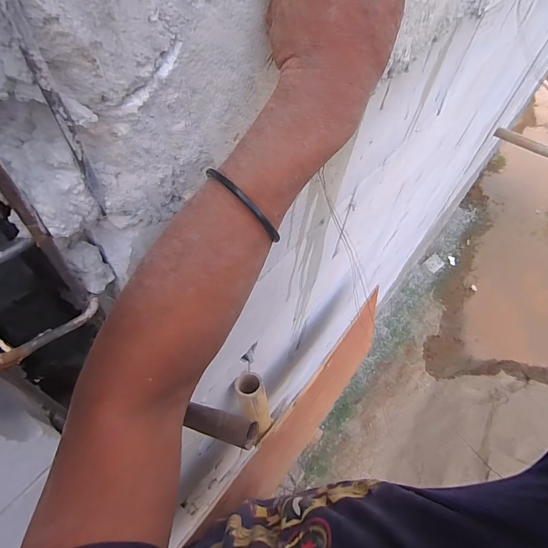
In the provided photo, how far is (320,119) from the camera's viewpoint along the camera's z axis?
208mm

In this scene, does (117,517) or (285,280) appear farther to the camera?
(285,280)

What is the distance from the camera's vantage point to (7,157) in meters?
0.19

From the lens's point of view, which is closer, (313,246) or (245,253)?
(245,253)

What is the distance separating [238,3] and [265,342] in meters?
0.57

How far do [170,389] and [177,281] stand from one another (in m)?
0.07

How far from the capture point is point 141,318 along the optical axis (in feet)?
0.69

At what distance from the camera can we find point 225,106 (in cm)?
24.2

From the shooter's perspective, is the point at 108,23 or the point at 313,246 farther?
the point at 313,246

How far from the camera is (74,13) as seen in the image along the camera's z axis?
151mm

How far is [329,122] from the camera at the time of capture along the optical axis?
210 millimetres

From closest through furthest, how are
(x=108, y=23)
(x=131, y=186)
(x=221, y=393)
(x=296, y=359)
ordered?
(x=108, y=23)
(x=131, y=186)
(x=221, y=393)
(x=296, y=359)

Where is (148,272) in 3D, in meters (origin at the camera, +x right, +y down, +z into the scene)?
(-0.074, -0.001, 0.217)

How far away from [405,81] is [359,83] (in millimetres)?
345

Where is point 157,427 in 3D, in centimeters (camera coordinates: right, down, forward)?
(-6.8, 8.9, 21.2)

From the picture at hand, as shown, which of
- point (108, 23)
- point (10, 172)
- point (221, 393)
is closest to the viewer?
point (108, 23)

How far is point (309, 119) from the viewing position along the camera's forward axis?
0.685ft

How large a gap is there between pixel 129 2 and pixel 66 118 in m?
0.06

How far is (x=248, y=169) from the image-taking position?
0.21 meters

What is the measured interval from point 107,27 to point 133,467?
216 millimetres

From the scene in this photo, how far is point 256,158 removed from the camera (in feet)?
0.69

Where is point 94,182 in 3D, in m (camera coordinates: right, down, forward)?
(-0.103, -0.052, 0.210)

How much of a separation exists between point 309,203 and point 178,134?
26.3 centimetres
